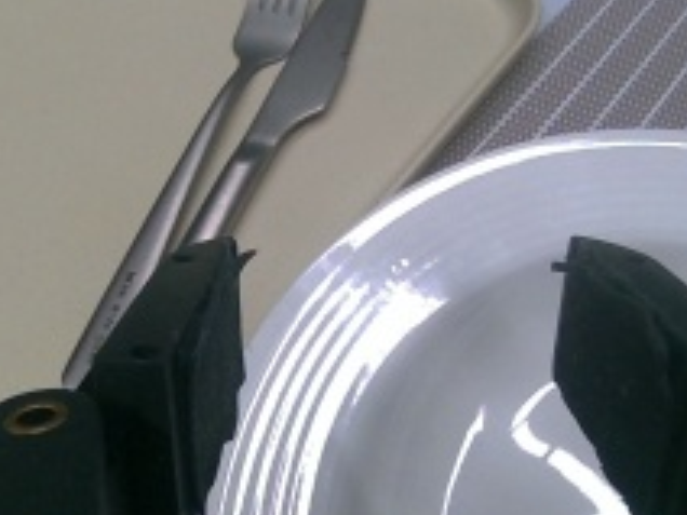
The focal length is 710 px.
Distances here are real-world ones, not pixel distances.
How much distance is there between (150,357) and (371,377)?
9.0 cm

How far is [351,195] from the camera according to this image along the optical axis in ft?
0.724

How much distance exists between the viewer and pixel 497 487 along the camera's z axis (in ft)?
0.543

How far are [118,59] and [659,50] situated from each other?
195mm

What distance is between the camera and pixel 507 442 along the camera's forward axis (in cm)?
17.1

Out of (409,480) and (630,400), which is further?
(409,480)

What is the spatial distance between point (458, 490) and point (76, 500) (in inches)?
4.79

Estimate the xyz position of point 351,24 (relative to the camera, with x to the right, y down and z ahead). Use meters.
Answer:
(0.003, -0.085, 0.259)

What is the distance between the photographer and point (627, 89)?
0.242m

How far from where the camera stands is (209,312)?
0.086 m

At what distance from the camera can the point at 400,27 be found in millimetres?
260

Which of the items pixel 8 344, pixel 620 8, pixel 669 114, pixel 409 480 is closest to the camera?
pixel 409 480

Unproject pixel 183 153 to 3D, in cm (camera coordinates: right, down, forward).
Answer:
(-5.2, -3.4, 23.0)

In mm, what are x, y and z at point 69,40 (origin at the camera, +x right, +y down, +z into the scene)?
(-103, -81, 266)

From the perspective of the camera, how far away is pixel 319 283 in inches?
6.56

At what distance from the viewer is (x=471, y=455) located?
168mm

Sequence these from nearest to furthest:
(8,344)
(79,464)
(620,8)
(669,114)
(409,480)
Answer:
(79,464)
(409,480)
(8,344)
(669,114)
(620,8)

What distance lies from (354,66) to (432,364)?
0.127m

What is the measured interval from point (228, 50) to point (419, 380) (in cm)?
15.3

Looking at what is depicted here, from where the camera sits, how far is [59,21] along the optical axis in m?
0.272

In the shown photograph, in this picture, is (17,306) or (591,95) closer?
(17,306)

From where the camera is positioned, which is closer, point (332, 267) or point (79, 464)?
point (79, 464)

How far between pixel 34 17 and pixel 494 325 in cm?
21.5
